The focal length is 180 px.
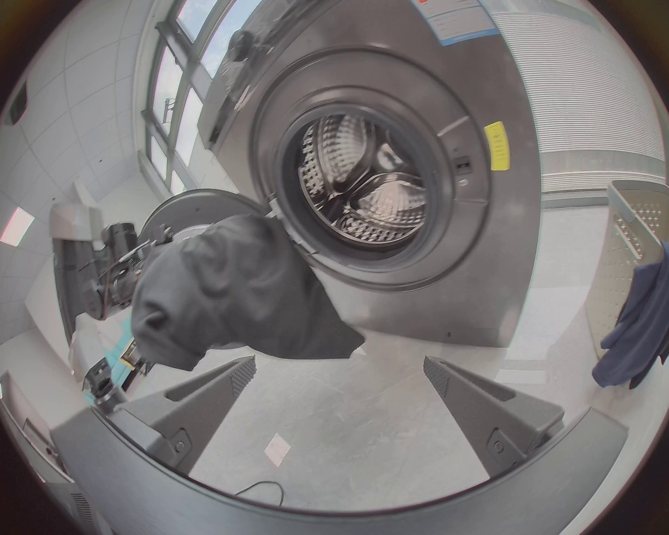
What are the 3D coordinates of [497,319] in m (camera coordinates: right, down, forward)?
(0.339, 0.110, 0.289)

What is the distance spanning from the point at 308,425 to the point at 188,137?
107.33 inches

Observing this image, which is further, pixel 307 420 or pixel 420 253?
pixel 307 420

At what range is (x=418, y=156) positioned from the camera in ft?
0.640

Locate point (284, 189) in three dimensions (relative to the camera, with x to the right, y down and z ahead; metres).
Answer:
(-0.108, -0.165, 0.361)

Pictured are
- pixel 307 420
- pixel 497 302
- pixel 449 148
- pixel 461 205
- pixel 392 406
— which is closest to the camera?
pixel 449 148

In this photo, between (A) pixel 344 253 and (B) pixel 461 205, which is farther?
(A) pixel 344 253

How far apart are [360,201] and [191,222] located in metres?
0.522

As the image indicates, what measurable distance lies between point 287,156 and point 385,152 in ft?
0.975

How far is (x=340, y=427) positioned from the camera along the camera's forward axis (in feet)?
1.326

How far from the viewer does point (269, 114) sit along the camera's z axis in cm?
24.5

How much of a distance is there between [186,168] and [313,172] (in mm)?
2621

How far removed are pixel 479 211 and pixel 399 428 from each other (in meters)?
0.496

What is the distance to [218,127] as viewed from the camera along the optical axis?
0.296 meters

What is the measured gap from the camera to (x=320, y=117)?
0.214 meters

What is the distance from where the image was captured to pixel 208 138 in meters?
0.322

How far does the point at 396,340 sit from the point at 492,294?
351 millimetres

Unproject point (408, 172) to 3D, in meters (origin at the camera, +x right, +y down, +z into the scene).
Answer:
(0.209, -0.270, 0.463)

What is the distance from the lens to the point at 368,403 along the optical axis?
42.9cm

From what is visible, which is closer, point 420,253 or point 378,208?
point 420,253

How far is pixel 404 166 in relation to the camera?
0.456 m

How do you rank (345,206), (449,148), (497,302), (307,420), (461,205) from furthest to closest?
(345,206)
(307,420)
(497,302)
(461,205)
(449,148)

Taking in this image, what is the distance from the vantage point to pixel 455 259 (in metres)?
0.267
